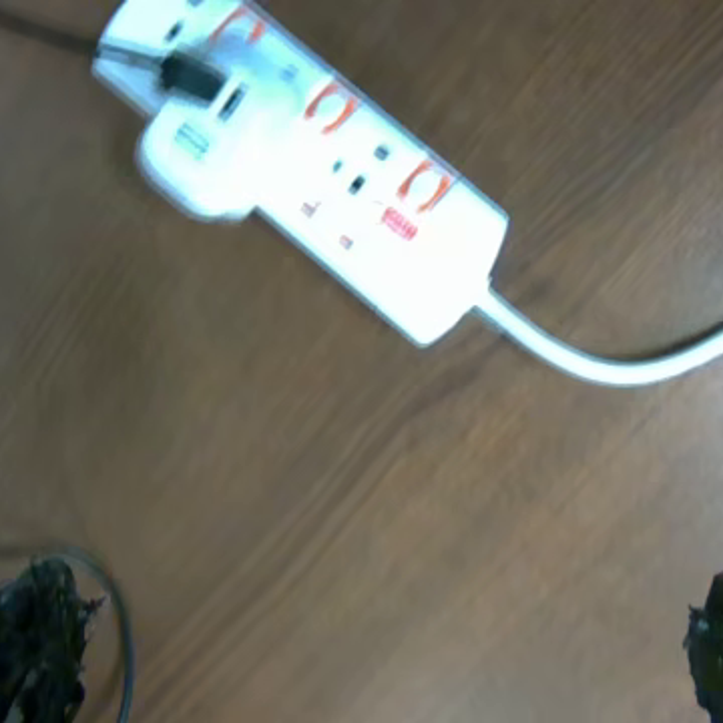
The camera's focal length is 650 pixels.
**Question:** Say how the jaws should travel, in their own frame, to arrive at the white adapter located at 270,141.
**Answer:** 5.4 cm to the left, 4.1 cm up, 21.1 cm forward.

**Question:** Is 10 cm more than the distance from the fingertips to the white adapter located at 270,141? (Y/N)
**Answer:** N.

